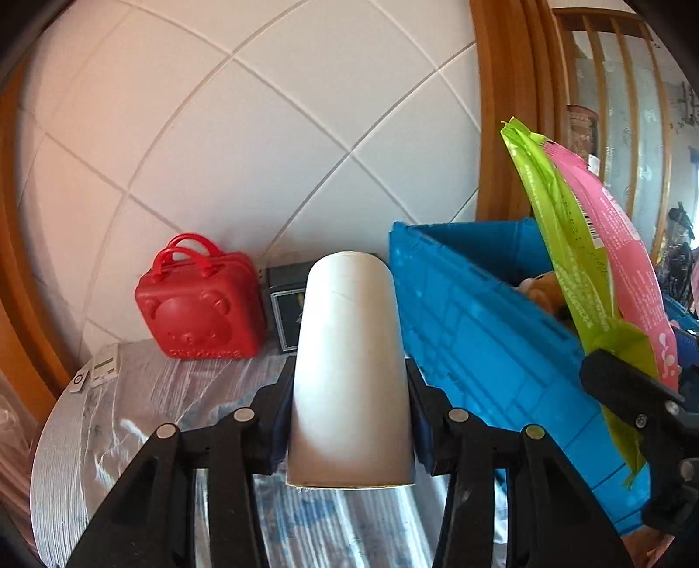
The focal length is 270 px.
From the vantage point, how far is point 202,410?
45.4 cm

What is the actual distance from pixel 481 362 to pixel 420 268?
171 mm

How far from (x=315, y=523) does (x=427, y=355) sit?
32.5 centimetres

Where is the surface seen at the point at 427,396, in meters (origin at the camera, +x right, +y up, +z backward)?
(0.028, -0.036, -0.088)

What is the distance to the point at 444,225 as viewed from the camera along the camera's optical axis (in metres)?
0.51

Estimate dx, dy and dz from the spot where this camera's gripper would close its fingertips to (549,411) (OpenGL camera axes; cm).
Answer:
(19.1, -7.5, -5.3)

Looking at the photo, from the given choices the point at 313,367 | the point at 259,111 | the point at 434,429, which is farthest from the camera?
the point at 259,111

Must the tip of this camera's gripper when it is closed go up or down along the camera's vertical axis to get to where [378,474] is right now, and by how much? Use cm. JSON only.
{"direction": "down", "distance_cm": 2.0}

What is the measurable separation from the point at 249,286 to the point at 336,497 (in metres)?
0.42

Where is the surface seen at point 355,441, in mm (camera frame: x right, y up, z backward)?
(2, -45, -74)

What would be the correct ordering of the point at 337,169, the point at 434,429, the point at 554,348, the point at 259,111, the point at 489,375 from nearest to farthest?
the point at 434,429, the point at 554,348, the point at 489,375, the point at 259,111, the point at 337,169

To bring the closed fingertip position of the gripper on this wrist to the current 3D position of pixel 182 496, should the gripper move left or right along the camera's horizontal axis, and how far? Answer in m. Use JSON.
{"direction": "left", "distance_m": 0.044}

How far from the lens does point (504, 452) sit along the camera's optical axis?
0.198ft

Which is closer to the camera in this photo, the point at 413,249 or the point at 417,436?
the point at 417,436

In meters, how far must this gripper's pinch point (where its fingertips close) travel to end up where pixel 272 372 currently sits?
0.48

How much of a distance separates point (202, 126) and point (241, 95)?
0.12 m

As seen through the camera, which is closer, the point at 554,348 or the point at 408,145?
the point at 554,348

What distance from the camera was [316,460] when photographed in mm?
72

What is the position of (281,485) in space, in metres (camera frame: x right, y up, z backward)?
(-0.106, -0.300, -0.337)

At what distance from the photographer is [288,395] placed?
0.09 m

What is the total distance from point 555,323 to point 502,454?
0.650ft

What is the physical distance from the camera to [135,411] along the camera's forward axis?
415 mm

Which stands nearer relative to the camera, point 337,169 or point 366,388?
point 366,388

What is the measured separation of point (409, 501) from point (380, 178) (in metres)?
0.76

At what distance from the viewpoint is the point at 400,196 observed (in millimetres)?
760

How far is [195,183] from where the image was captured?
0.54 m

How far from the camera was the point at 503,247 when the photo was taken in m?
0.58
